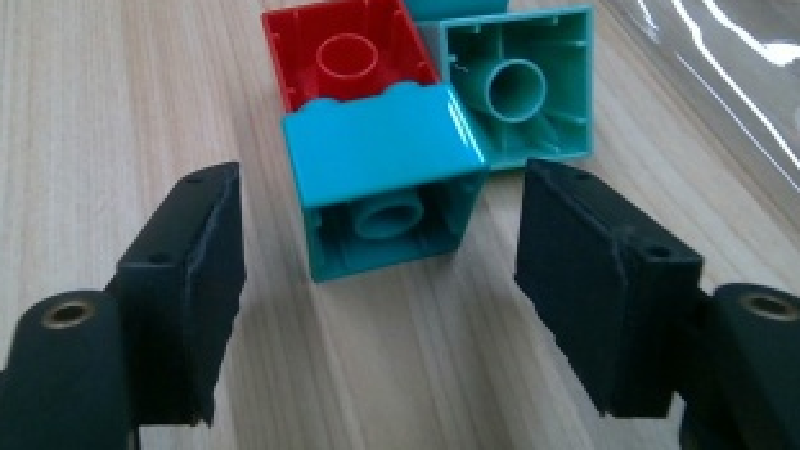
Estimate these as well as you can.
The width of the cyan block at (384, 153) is 3.1 cm.
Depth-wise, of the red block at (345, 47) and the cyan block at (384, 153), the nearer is the cyan block.
